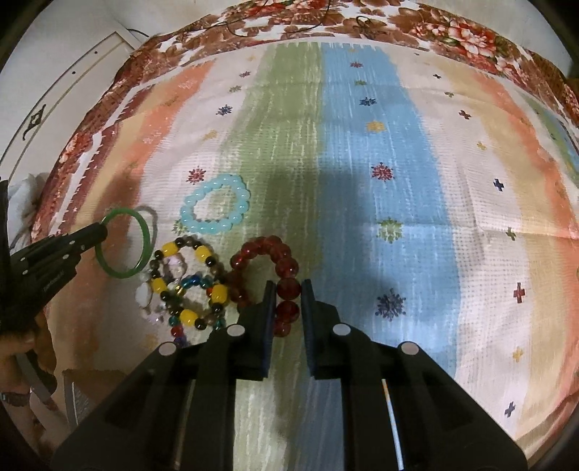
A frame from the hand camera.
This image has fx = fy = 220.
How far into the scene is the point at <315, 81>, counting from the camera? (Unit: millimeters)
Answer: 261 mm
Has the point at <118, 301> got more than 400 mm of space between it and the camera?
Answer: no
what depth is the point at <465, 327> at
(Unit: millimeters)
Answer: 121 mm
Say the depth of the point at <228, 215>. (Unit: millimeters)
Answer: 194 mm
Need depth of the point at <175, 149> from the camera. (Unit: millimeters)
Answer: 248 mm
